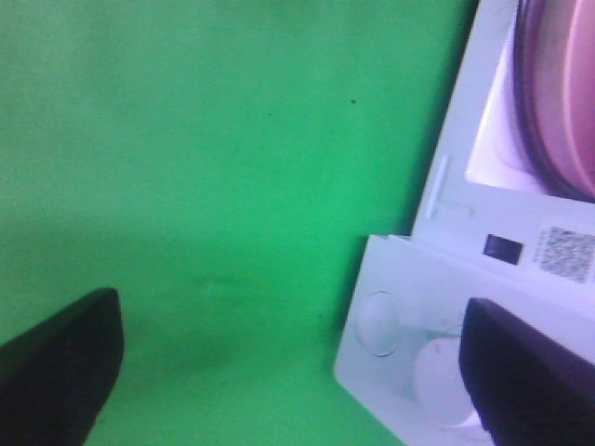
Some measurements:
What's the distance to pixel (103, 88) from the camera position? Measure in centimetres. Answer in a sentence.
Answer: The range from the camera to pixel (103, 88) is 20 cm.
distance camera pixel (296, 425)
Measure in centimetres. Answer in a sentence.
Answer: The scene depth at pixel (296, 425) is 30 cm.
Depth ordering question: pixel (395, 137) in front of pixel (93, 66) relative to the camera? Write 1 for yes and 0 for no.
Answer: 0
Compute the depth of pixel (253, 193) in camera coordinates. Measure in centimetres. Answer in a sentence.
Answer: Pixel (253, 193) sits 25 cm from the camera.
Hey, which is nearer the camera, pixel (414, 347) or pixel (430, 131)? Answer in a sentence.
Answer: When pixel (414, 347) and pixel (430, 131) are compared by distance to the camera, the closer is pixel (414, 347).
